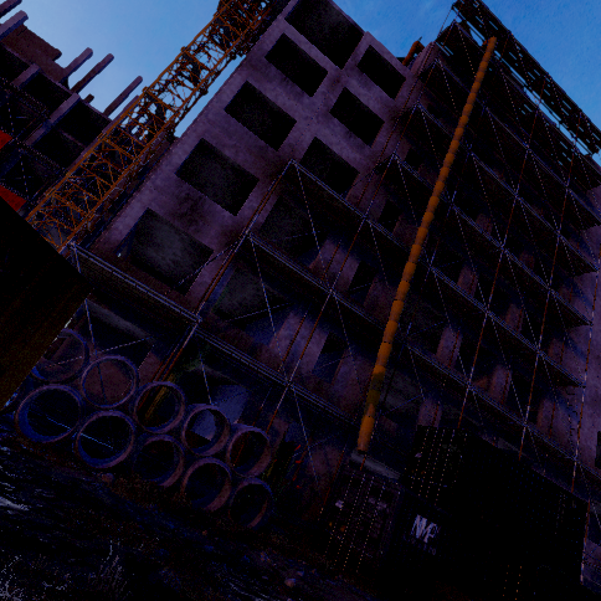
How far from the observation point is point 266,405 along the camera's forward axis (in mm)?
15488

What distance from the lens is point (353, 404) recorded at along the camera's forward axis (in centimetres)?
1720

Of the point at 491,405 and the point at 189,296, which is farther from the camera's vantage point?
the point at 491,405

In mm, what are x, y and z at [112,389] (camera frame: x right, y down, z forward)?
(-9516, 4459, 20374)

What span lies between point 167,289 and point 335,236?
805 cm

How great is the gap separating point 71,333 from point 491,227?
22910 millimetres

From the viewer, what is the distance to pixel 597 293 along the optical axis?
90.8 ft

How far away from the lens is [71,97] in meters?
37.5

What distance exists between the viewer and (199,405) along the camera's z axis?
1018 cm

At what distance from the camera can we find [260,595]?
6.02 m

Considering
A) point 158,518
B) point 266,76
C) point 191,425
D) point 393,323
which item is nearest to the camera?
point 158,518

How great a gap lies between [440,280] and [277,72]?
12.7 meters

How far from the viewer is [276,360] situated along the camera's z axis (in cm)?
1601

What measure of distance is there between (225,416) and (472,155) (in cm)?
1943

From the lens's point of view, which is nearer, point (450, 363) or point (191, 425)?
point (450, 363)

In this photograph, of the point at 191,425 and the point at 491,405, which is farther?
the point at 191,425

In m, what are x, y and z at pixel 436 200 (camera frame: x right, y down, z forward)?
(6.40, -4.73, 18.49)

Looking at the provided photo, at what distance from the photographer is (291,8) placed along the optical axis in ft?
66.4

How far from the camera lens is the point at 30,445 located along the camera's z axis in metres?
7.64

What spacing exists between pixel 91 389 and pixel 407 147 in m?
19.3

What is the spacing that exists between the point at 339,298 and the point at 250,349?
13.4 feet

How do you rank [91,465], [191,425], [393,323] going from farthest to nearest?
[191,425] > [393,323] > [91,465]

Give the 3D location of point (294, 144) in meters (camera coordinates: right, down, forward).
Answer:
(-0.26, -7.36, 18.47)
